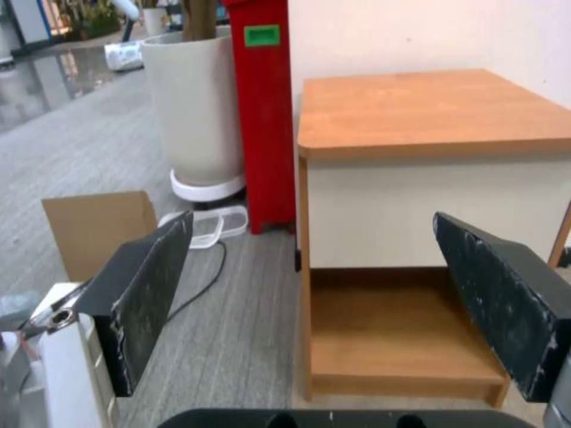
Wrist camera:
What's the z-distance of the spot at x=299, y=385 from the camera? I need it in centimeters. 64.2 centimetres
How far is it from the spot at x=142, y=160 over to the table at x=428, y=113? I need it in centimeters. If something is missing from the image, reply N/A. 153.0 centimetres
